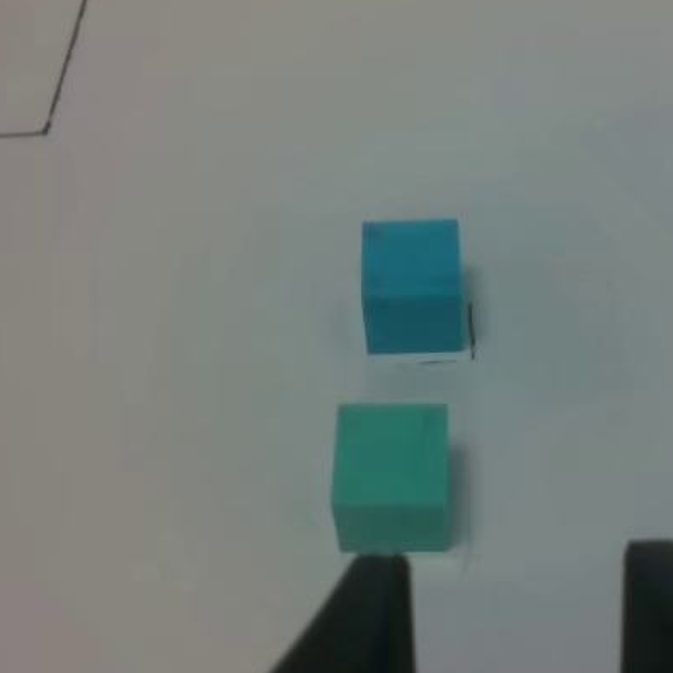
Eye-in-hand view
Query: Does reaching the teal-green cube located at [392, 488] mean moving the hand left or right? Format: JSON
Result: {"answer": "left"}
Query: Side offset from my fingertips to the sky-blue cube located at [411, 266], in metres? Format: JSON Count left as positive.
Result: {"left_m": 0.019}
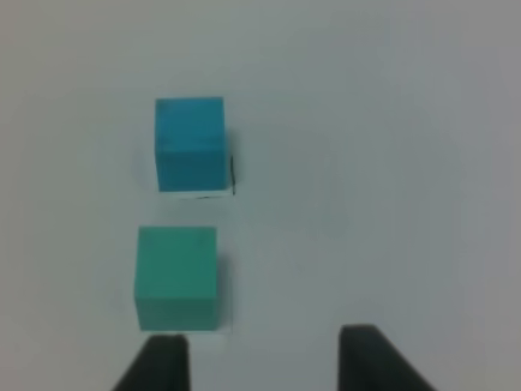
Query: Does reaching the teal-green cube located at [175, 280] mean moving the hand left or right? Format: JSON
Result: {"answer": "left"}
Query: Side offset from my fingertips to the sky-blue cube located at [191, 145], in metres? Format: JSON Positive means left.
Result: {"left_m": 0.017}
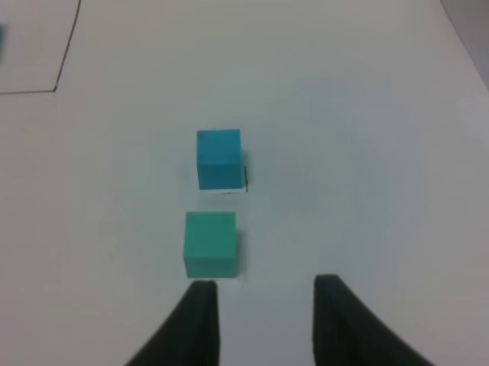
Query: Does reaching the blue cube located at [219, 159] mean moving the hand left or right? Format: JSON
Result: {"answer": "left"}
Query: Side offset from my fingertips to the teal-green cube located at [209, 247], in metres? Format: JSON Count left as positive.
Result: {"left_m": 0.024}
